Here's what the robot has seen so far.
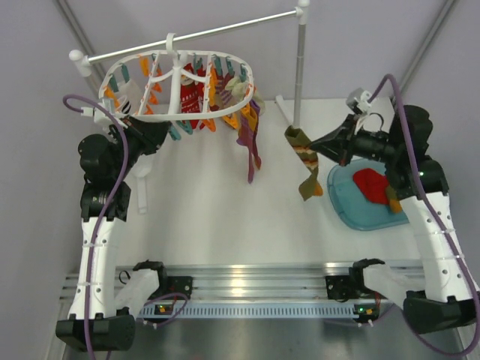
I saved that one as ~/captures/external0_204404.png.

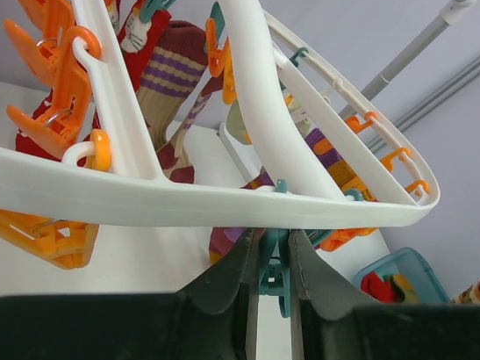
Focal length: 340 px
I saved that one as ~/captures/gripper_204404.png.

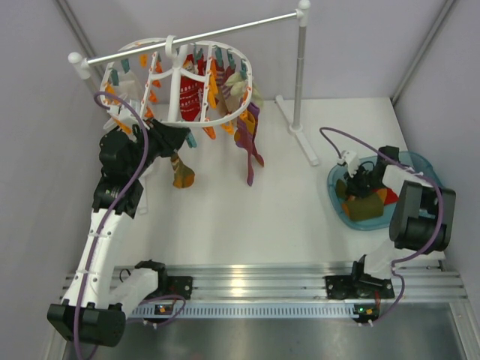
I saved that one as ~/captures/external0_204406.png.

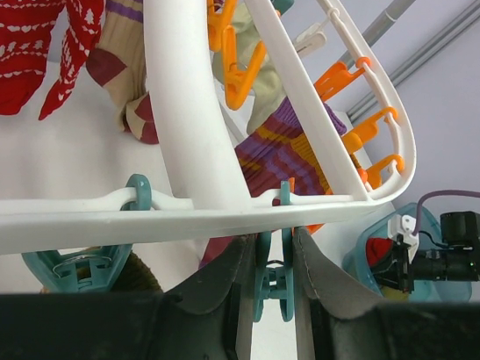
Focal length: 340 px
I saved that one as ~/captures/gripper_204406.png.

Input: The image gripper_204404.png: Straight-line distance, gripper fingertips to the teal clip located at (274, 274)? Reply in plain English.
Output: It's 18 mm.
